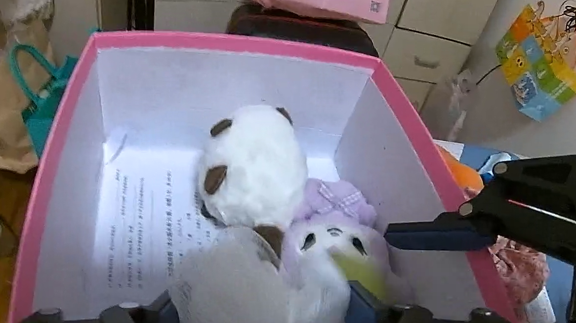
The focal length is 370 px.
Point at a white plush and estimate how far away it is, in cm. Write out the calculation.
Location: (252, 165)
Endpoints: (199, 162), (306, 169)
Size in pixels = √((306 - 199)² + (169 - 162)²) = 107 px
Real size ≈ 6.9 cm
Distance from the camera = focal length × real size / size in pixels = 370 × 6.9 / 107 = 23.9 cm
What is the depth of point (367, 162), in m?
0.265
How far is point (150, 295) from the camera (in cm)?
21.8
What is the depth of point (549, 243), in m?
0.113
